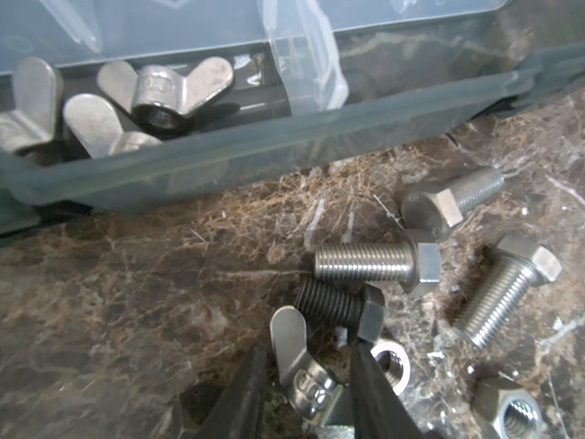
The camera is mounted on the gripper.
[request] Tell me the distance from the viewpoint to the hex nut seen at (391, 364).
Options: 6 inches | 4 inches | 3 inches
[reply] 4 inches
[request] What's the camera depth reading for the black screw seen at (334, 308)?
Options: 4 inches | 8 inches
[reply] 4 inches
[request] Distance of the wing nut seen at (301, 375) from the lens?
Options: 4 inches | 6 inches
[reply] 4 inches
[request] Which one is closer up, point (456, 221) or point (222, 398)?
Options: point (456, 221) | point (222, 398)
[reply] point (222, 398)
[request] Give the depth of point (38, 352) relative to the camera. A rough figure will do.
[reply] 4 inches
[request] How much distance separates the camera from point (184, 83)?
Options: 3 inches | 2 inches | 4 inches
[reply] 4 inches
